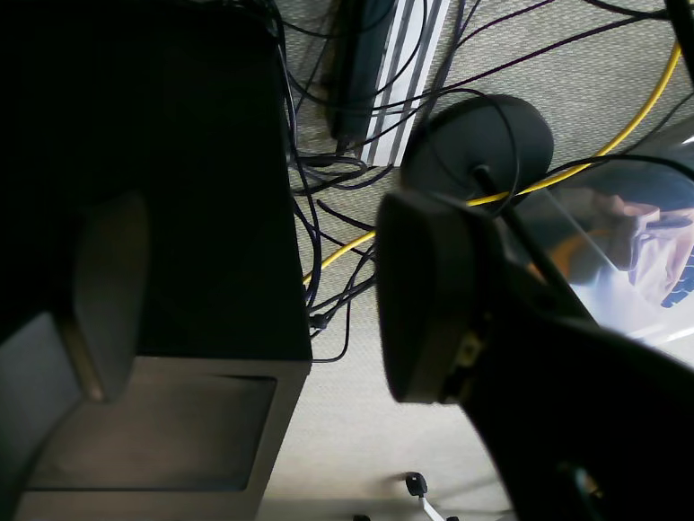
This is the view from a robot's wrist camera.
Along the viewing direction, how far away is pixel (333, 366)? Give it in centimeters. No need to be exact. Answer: ~111 cm
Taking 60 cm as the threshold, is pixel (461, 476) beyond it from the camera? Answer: Yes
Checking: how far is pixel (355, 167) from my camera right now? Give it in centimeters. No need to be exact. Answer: ~70 cm
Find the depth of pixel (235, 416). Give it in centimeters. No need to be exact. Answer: ~26 cm
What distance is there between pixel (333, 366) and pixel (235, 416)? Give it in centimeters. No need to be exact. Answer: ~87 cm
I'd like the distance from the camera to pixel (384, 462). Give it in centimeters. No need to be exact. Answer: ~143 cm
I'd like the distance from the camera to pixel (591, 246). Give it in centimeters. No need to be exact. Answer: ~84 cm
